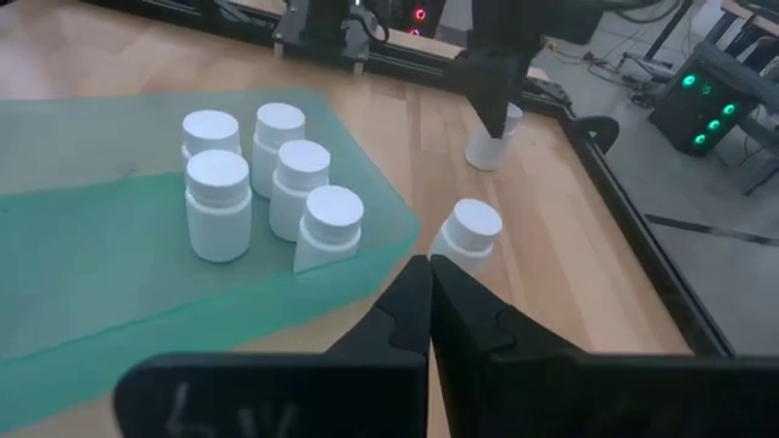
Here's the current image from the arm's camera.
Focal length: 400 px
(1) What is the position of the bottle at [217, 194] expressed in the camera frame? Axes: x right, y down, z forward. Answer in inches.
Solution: (-4.0, -0.6, 9.4)
